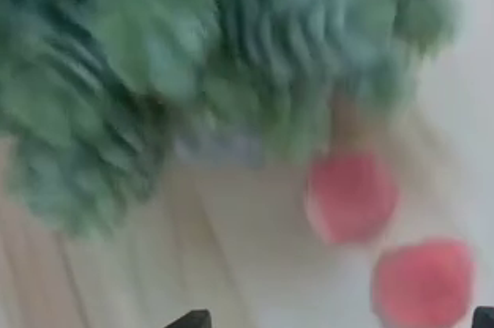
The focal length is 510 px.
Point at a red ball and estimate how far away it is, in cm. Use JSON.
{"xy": [422, 283], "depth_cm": 17.0}
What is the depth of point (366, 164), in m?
0.167
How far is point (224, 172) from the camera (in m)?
0.192
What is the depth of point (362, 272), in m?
0.174
